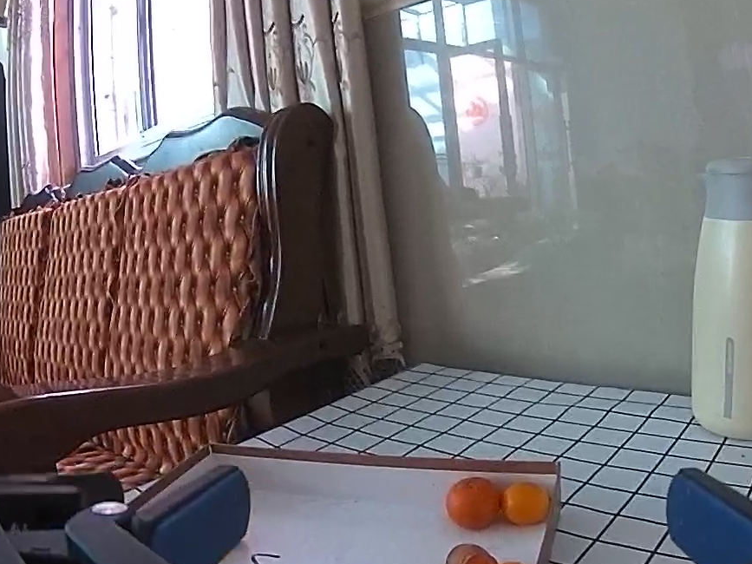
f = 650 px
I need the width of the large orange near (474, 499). 4.3 cm
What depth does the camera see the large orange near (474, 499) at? 48.5 cm
